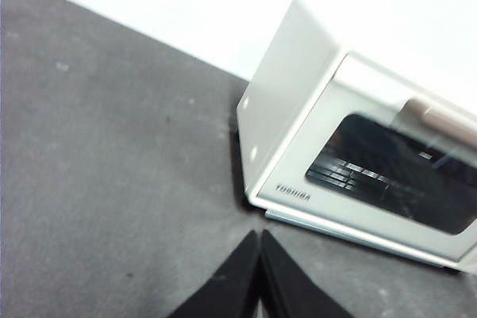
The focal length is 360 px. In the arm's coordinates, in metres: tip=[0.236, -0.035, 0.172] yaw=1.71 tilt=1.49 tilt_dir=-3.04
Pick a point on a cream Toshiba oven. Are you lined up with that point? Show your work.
Cream Toshiba oven: pixel (375, 138)
Going straight down, the gripper lands: below the picture
Error right in the picture: about 0.123 m
Error up in the picture: about 0.221 m
Picture right, in the arm's axes = (cos(yaw), sin(yaw)) = (cos(1.71), sin(1.71)) = (-0.139, 0.990)
Picture up, in the arm's axes = (-sin(yaw), cos(yaw)) = (-0.990, -0.139)
Move = error right * picture right + error up * picture up = 0.123 * (-0.139, 0.990) + 0.221 * (-0.990, -0.139) = (-0.236, 0.091) m
Target = tip + move = (0.236, -0.035) + (-0.236, 0.091) = (0.000, 0.056) m
Length of the move = sqrt((-0.236)^2 + 0.091^2) = 0.253 m
Lined up (within 0.02 m)? 0.253 >= 0.02, so no
